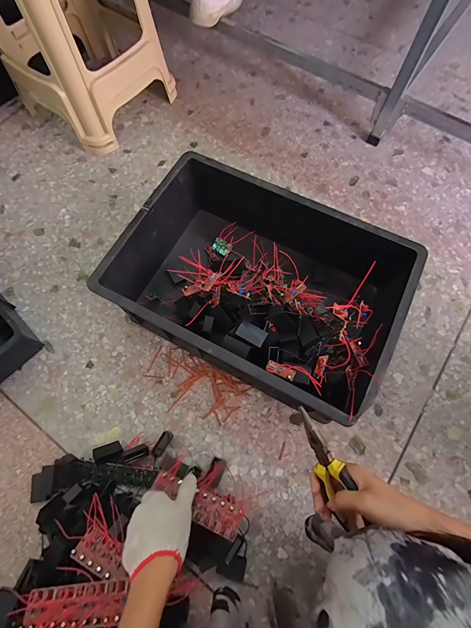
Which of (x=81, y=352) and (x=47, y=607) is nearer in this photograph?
(x=47, y=607)

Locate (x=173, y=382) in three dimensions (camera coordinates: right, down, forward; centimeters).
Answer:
(-13.2, 14.6, 62.8)

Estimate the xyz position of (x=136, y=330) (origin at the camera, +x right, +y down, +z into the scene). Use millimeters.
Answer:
(-225, 38, 670)

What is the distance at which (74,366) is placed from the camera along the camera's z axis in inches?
25.38

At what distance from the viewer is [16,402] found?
0.617 meters

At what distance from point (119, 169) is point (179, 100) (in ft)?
1.073

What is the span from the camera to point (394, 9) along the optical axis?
1.081 metres

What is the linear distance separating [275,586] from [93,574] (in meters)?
0.301

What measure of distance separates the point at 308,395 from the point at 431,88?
1.084 meters

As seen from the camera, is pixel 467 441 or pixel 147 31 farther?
pixel 147 31

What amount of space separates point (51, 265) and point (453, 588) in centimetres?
86.4

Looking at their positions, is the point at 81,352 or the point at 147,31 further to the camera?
the point at 147,31

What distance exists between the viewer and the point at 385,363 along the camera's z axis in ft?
1.518

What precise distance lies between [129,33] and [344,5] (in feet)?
2.715

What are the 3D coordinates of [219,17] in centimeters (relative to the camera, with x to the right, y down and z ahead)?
(-4.7, -85.5, 84.5)

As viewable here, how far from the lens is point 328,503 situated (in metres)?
0.379

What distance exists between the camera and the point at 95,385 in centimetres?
63.1

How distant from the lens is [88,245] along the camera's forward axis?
753mm

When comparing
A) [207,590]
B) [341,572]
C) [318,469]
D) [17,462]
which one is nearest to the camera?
[341,572]

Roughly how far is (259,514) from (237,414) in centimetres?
18.0

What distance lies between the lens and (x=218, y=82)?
967mm

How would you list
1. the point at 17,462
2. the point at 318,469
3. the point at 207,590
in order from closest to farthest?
the point at 318,469, the point at 207,590, the point at 17,462

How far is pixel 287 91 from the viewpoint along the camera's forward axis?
0.954 m
